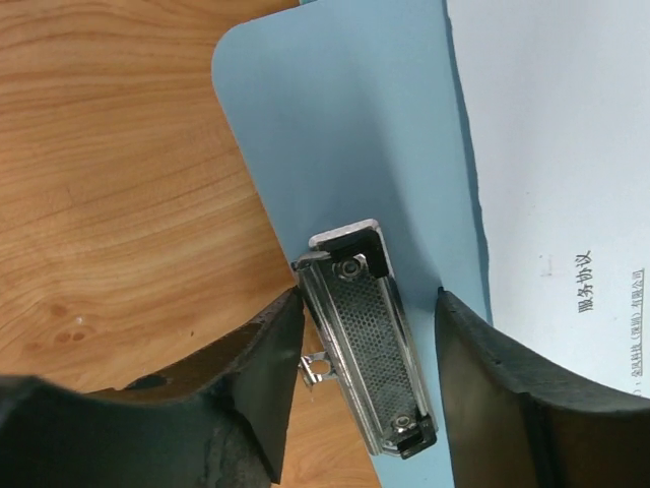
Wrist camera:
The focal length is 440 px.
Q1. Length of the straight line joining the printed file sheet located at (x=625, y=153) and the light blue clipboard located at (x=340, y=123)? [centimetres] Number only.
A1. 9.3

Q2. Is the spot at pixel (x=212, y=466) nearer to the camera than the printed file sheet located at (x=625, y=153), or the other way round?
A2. spot at pixel (x=212, y=466)

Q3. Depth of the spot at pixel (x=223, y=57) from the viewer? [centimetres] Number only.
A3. 12.3

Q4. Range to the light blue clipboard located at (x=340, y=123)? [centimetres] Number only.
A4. 13.0

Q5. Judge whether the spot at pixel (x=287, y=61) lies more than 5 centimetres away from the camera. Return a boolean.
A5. True

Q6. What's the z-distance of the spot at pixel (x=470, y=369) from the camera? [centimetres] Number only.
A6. 9.1

